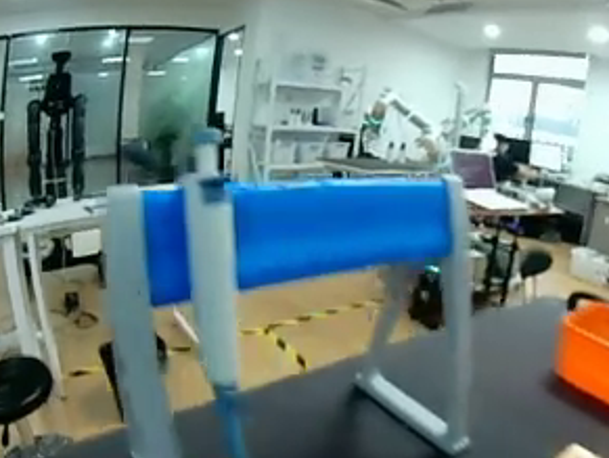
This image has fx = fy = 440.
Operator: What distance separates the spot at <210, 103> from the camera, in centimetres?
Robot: approximately 590.2 cm
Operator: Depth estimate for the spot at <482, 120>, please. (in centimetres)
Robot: approximately 348.5 cm
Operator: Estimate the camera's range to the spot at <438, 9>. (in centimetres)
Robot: approximately 436.4 cm
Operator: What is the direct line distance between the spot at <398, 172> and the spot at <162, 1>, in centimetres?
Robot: approximately 393.2 cm
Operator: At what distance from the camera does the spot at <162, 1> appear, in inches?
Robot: approximately 191.5 in
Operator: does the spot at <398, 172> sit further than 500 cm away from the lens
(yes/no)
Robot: no
